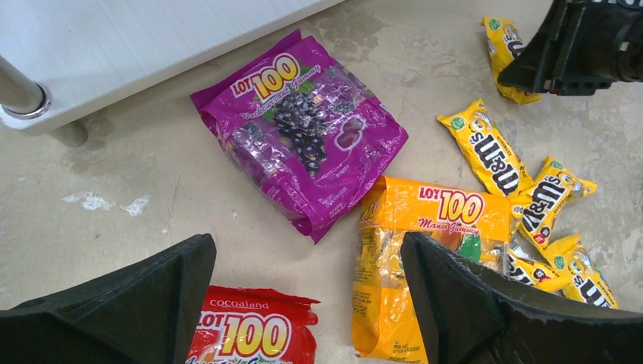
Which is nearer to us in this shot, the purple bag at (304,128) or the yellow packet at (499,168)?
purple bag
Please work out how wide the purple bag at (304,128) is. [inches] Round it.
6
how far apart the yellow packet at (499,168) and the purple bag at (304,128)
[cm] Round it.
23
